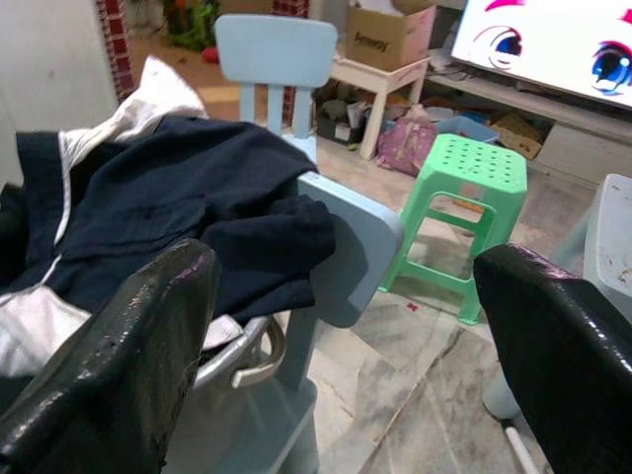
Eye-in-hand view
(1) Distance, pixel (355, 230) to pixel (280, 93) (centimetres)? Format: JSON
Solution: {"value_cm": 94.5}
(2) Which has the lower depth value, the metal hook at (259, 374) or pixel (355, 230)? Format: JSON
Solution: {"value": "metal hook at (259, 374)"}
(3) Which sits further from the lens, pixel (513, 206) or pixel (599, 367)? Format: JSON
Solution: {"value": "pixel (513, 206)"}
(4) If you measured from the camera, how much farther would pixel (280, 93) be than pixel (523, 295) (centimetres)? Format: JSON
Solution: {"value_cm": 118.3}
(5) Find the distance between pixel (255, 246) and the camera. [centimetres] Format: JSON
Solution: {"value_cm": 37.6}
